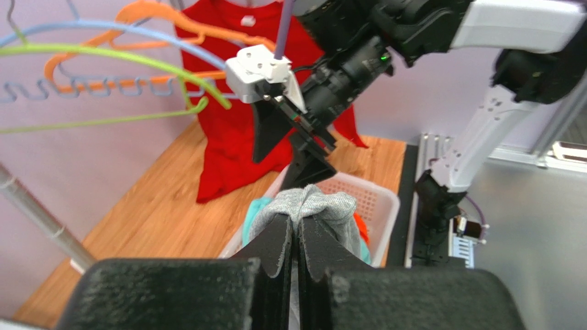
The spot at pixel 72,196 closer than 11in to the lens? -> No
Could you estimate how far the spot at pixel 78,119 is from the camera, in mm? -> About 665mm
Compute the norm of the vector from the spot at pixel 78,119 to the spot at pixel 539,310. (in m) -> About 1.009m
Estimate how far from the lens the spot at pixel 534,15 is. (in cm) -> About 33.9cm
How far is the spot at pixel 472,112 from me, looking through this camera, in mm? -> About 804mm
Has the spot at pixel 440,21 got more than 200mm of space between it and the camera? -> Yes
